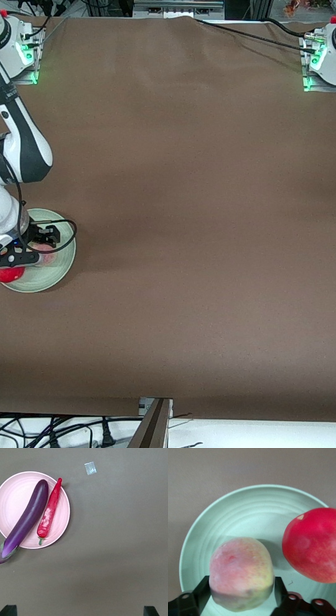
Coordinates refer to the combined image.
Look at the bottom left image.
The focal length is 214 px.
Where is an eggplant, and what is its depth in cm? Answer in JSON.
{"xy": [25, 522], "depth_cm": 52.6}
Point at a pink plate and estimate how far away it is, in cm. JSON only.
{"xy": [7, 500], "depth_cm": 55.9}
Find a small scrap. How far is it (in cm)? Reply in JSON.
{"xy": [90, 468], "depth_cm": 55.6}
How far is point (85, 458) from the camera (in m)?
0.554
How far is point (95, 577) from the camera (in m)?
0.583
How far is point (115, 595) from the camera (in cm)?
58.7
